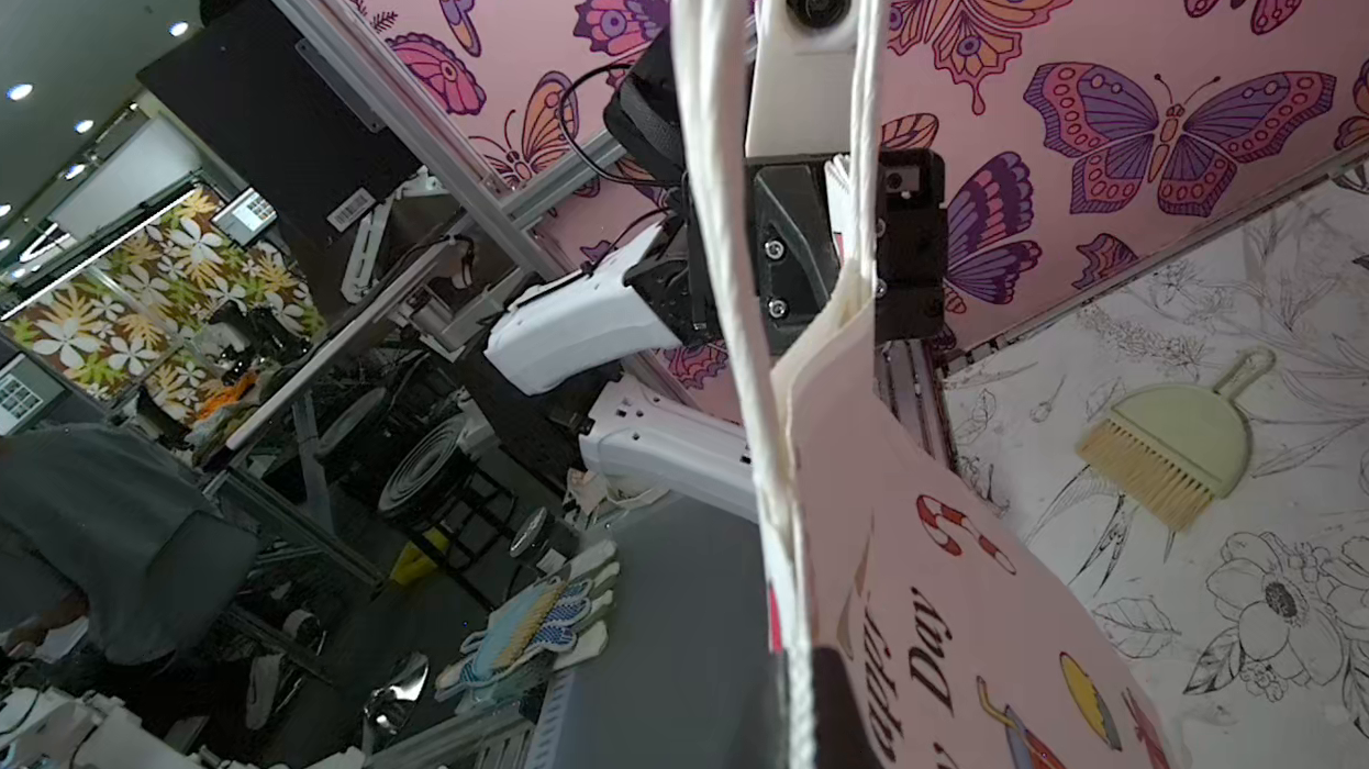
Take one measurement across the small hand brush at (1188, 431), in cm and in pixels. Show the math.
Physical size ≈ 16.0 cm
Edges: (1128, 495), (1267, 349)
Size in the image = √((1267 - 1128)² + (495 - 349)²) = 202 px
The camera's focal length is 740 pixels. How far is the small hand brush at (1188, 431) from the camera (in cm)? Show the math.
Distance from the camera = focal length × physical size / size in the image = 740 × 16.0 / 202 = 58.6 cm
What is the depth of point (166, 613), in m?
2.105
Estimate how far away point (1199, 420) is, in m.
0.589
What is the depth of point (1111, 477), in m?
0.603
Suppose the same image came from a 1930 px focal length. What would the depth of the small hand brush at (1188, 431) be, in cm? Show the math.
Distance from the camera = focal length × physical size / size in the image = 1930 × 16.0 / 202 = 152.9 cm
